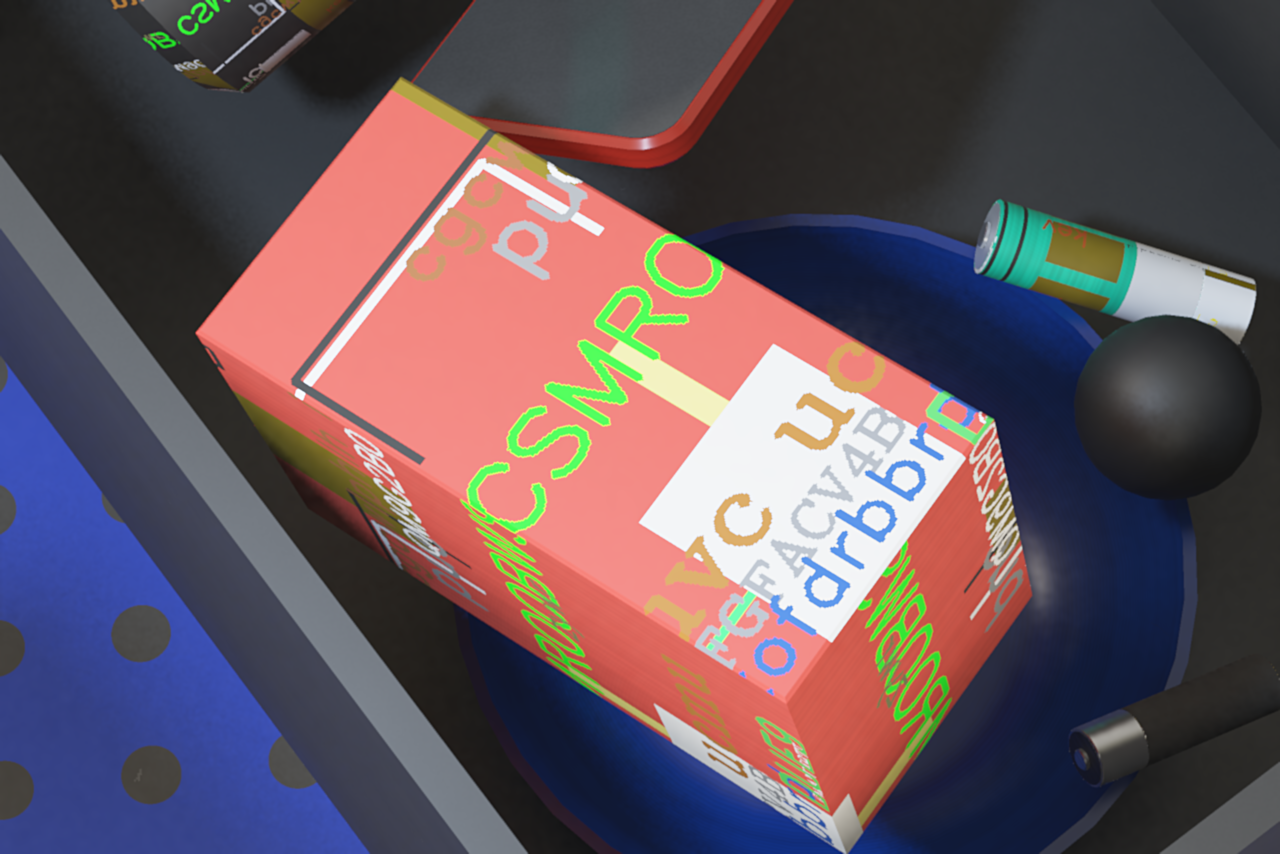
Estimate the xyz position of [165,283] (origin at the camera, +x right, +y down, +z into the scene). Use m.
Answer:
(-0.118, -0.036, 0.944)

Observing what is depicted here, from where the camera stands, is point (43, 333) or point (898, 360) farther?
point (898, 360)

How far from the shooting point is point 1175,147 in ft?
3.153

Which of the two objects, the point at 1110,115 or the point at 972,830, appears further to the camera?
the point at 1110,115

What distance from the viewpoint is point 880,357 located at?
0.725 meters

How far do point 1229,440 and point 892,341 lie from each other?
0.336 feet

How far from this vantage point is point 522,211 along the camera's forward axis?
2.469 ft

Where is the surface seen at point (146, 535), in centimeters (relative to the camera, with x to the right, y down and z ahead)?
(-11.7, 2.6, 89.7)

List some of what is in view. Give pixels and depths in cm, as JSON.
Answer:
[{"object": "battery", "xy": [1175, 720], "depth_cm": 85.4}, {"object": "box", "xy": [629, 459], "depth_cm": 72.5}]

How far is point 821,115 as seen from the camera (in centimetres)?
96.2

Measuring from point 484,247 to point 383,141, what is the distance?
0.034 m

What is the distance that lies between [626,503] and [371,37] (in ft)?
0.912

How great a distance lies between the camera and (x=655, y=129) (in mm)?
799

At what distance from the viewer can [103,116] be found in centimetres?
95.8

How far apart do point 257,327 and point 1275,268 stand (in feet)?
1.014

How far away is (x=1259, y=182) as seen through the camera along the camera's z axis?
958 millimetres

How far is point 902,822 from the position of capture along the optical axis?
0.892 m

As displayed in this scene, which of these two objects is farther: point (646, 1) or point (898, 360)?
point (898, 360)
